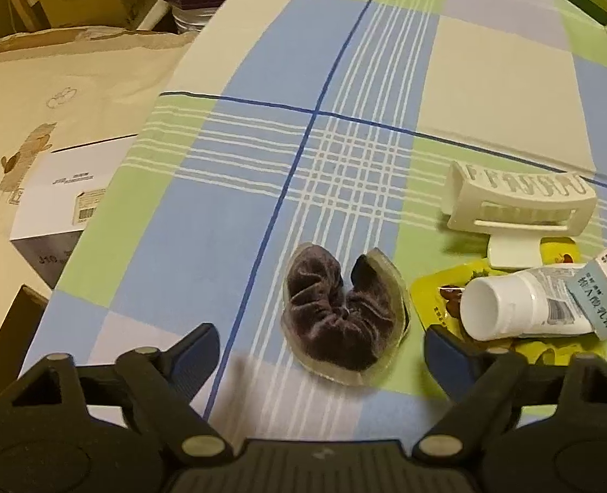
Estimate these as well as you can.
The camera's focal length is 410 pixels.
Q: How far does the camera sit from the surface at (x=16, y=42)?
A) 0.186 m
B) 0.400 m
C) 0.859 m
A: C)
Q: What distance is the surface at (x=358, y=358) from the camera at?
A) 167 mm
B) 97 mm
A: A)
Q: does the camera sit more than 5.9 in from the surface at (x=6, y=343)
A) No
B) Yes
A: B)
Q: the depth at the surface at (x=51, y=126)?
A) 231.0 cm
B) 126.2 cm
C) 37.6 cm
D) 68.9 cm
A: D)
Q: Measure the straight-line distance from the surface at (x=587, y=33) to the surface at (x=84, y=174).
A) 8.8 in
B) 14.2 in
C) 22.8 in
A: C)
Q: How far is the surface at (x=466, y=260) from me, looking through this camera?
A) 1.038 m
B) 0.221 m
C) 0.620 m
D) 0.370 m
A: B)
